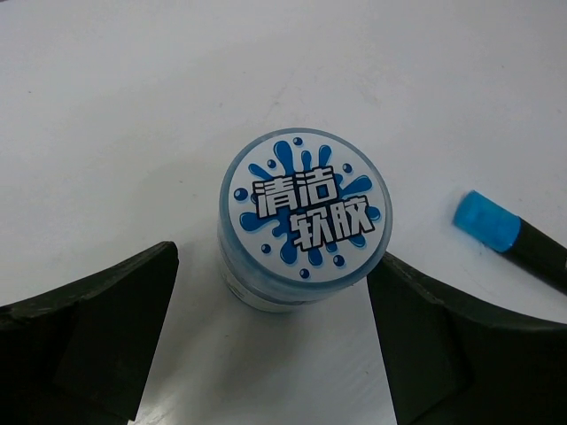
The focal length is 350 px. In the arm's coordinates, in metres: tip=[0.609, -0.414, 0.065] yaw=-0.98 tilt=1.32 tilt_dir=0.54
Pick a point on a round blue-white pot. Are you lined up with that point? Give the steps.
Round blue-white pot: pixel (303, 217)
Going straight down, the gripper lands at: (269, 254)
Offset right in the image: about 0.005 m
Offset up in the image: about 0.000 m
Image right, in the arm's axes = (cos(yaw), sin(yaw)) = (cos(-0.98), sin(-0.98)) = (0.557, -0.830)
Image up, in the arm's axes = (-sin(yaw), cos(yaw)) = (0.830, 0.557)
Move = offset right * image right + offset up * image up = 0.005 * (0.557, -0.830) + 0.000 * (0.830, 0.557) = (0.003, -0.004) m
Goal = tip + move = (0.609, -0.414) + (0.003, -0.004) = (0.612, -0.418) m
Length of the move = sqrt(0.003^2 + (-0.004)^2) = 0.005 m
Lined up (within 0.02 m)? 0.005 < 0.02, so yes
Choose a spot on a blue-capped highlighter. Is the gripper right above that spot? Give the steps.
Blue-capped highlighter: pixel (509, 240)
Going straight down, the gripper lands at: (269, 254)
Offset right in the image: about 0.143 m
Offset up in the image: about 0.025 m
Image right, in the arm's axes = (cos(yaw), sin(yaw)) = (cos(-0.98), sin(-0.98)) = (0.557, -0.830)
Image up, in the arm's axes = (-sin(yaw), cos(yaw)) = (0.830, 0.557)
Move = offset right * image right + offset up * image up = 0.143 * (0.557, -0.830) + 0.025 * (0.830, 0.557) = (0.100, -0.105) m
Goal = tip + move = (0.609, -0.414) + (0.100, -0.105) = (0.709, -0.519) m
Length of the move = sqrt(0.100^2 + (-0.105)^2) = 0.145 m
Lined up (within 0.02 m)? 0.145 >= 0.02, so no
